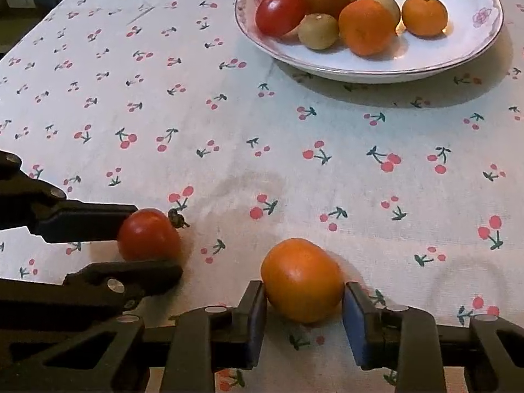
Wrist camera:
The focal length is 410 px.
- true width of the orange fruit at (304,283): 0.031 m
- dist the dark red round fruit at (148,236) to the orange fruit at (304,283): 0.078 m
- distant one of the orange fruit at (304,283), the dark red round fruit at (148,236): the dark red round fruit
